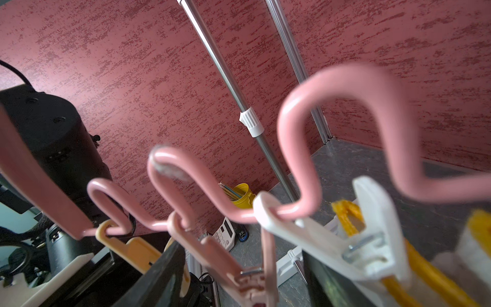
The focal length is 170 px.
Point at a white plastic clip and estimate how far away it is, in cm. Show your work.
Pixel: (248, 118)
Opposite edges: (244, 111), (258, 135)
Size in the image = √((258 − 244)² + (135 − 111)²) = 28 px
Actual size ≈ 5.0 cm
Depth = focal length × actual size ÷ size in the image = 170 × 5.0 ÷ 28 = 30.4 cm
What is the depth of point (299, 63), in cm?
73.4
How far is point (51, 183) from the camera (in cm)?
12.5
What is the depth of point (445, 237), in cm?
35.9
